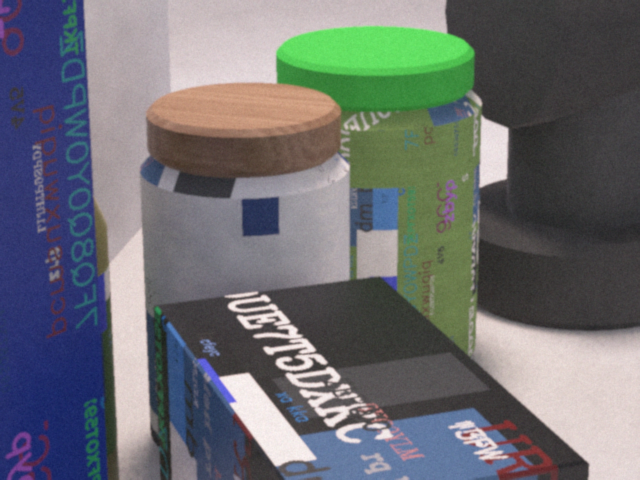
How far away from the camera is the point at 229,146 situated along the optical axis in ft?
1.694

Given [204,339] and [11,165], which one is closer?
[11,165]

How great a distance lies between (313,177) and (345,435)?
130 mm

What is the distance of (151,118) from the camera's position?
53.4cm

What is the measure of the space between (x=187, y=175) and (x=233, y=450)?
0.389 ft

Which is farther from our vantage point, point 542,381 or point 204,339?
point 542,381

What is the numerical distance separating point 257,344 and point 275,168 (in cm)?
7.0

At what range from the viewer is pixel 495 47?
0.664 m

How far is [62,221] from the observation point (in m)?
0.391

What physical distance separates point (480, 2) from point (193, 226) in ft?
0.637

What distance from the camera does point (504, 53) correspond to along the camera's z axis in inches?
25.96

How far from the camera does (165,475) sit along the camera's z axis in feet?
1.673

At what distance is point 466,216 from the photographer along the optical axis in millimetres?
610

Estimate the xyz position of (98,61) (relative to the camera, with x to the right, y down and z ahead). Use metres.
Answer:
(-0.090, -0.073, 0.715)

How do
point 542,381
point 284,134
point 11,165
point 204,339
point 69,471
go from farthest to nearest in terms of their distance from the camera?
point 542,381 > point 284,134 > point 204,339 > point 69,471 > point 11,165

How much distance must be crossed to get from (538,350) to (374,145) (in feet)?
0.392

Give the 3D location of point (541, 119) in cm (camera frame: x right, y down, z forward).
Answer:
(8.3, -4.5, 65.6)

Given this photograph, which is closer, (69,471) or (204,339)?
(69,471)

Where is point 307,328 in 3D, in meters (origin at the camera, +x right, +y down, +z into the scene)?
(-0.003, 0.024, 0.481)

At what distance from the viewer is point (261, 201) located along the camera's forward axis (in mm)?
520

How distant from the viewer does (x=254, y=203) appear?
52.0 cm

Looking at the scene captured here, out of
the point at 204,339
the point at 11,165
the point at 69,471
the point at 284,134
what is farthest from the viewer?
the point at 284,134
